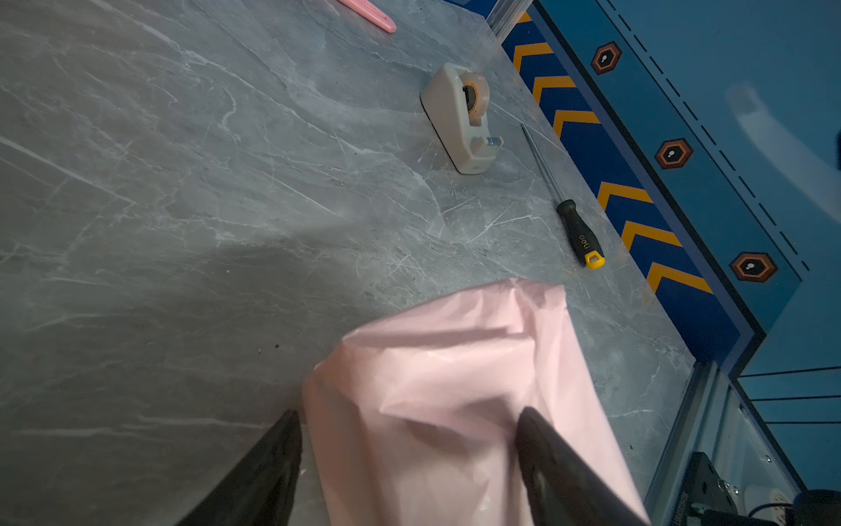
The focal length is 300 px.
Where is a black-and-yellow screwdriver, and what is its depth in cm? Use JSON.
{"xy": [582, 238], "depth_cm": 40.1}
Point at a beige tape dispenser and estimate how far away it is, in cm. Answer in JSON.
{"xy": [457, 94], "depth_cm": 33.5}
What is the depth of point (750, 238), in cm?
44.3
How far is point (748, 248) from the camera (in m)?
0.446
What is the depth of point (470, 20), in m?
0.562
